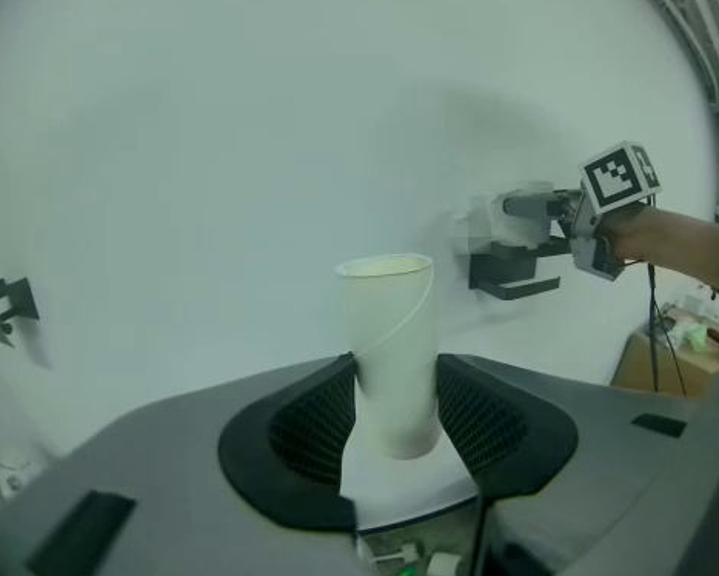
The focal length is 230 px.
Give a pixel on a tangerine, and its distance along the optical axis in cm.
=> This photo doesn't show any tangerine.
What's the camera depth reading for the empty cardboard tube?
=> Approximately 9.6 cm.
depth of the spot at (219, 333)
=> 37.6 cm.
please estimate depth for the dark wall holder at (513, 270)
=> I'd say 38.5 cm.
